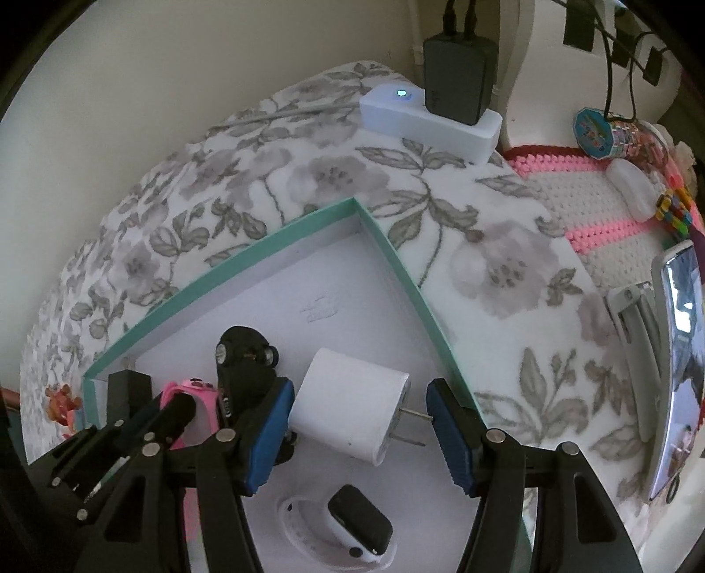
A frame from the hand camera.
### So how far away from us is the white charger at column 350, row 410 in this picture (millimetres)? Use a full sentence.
The distance from the camera to the white charger at column 350, row 410 is 104 millimetres.

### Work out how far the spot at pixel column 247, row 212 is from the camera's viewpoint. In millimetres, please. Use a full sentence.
The distance between the lens and the spot at pixel column 247, row 212 is 191 millimetres.

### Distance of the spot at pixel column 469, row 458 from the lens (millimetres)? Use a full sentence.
In this image, the depth of the spot at pixel column 469, row 458 is roughly 66 millimetres.

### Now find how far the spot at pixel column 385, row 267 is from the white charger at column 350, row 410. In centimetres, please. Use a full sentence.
Taking depth into account, the white charger at column 350, row 410 and the spot at pixel column 385, row 267 are 8.0 centimetres apart.

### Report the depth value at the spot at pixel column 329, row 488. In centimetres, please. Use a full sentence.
The distance from the camera to the spot at pixel column 329, row 488 is 12.0 centimetres.

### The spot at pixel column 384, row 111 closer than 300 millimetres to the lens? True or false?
true

